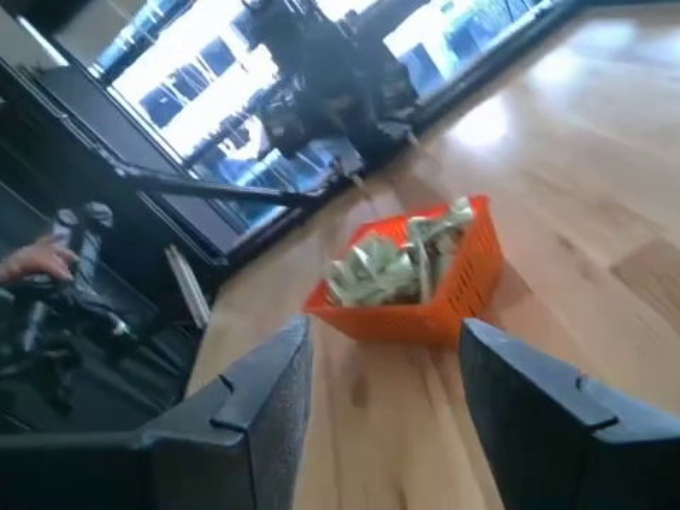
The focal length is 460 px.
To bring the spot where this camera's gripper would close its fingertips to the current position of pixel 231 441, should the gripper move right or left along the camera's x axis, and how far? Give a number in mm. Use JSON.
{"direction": "left", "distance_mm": 26}

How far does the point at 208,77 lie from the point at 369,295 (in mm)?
2554

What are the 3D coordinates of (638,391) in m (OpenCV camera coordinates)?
(0.149, 0.068, 0.226)

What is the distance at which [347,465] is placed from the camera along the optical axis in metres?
0.311

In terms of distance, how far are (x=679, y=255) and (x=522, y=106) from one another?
0.339 metres

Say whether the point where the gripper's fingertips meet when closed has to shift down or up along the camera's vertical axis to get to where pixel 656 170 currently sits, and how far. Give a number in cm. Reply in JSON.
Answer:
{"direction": "up", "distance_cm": 8.1}

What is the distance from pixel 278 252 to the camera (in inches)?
28.52

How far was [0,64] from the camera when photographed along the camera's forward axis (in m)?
0.641

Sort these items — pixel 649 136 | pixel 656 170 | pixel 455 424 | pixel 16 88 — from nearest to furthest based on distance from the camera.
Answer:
pixel 455 424 → pixel 656 170 → pixel 649 136 → pixel 16 88

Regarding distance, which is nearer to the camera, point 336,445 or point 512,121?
point 336,445

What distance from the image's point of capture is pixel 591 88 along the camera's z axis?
0.479 meters

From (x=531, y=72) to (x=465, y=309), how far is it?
0.436m

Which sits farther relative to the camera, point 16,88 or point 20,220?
point 20,220

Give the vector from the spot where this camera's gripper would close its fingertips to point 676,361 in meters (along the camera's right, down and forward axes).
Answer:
(0.155, 0.034, 0.115)

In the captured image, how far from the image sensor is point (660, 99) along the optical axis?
0.388 meters

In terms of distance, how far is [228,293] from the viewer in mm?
734

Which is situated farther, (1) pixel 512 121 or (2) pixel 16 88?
(2) pixel 16 88

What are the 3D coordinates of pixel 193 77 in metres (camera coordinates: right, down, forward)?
(-0.814, -0.988, 2.567)

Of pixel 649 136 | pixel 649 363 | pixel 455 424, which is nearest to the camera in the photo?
pixel 649 363

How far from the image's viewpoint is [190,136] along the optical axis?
2700 mm

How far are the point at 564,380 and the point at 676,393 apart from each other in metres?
0.193

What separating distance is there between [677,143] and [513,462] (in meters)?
0.360

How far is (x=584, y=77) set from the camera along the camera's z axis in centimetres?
50.7

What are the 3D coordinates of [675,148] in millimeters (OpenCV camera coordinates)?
(249, -80, 336)

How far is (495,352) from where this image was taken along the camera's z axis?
0.085 metres

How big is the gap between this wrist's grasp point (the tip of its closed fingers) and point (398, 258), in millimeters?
248

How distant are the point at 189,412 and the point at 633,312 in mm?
273
